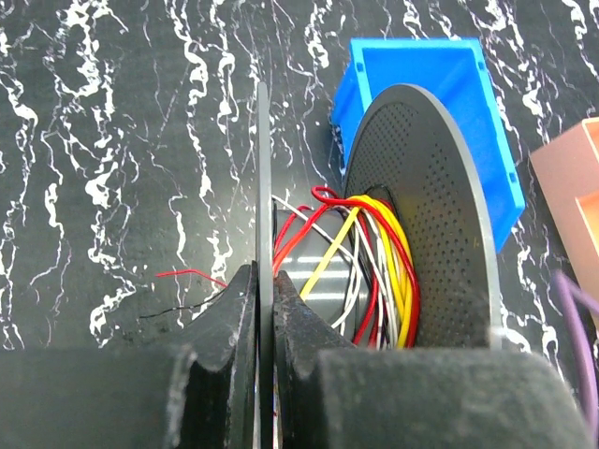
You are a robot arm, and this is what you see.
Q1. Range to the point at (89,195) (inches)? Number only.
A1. 17.9

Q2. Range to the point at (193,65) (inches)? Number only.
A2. 20.9

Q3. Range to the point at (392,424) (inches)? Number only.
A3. 1.2

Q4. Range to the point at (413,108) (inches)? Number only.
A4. 6.5

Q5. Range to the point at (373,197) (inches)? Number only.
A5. 7.7

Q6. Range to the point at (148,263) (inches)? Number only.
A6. 17.6

